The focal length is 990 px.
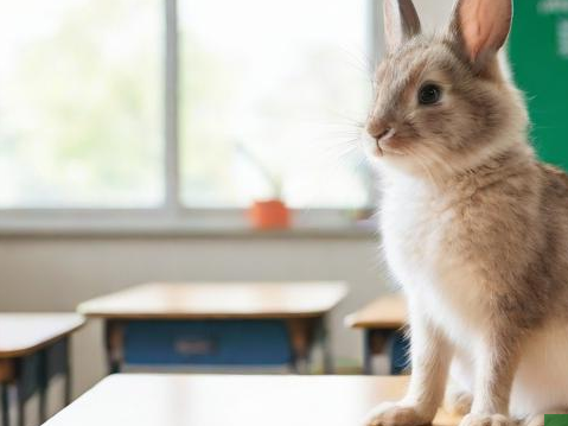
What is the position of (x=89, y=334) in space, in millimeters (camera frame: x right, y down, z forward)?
(-916, 570, 4728)

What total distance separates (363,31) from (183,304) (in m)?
2.05

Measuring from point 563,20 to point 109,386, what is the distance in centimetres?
375

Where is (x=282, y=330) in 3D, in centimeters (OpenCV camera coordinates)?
(0, 36, 306)

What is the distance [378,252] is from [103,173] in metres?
3.71

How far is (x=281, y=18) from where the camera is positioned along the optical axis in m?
4.82

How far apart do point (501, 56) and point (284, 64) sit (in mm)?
3679

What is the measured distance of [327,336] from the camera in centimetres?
335

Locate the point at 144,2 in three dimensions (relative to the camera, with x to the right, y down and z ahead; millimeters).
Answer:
(-674, -1012, 4811)

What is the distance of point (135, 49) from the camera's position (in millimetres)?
4830

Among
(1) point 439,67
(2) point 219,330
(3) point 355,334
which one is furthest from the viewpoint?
(3) point 355,334

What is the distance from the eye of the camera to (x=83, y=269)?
4758mm

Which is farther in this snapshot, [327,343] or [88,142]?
[88,142]

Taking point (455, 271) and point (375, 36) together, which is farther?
point (375, 36)

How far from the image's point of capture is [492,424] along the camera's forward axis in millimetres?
1124

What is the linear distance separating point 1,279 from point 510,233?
3.99 metres

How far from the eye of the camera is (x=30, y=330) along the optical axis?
9.12 feet

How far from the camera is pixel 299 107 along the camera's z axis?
482 cm

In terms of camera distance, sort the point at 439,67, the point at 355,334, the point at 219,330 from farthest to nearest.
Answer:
the point at 355,334
the point at 219,330
the point at 439,67

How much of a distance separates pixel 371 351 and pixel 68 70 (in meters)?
2.64

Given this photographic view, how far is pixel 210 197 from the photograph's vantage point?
488 cm

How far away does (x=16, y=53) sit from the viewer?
4.92 metres

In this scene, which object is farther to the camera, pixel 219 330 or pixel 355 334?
pixel 355 334
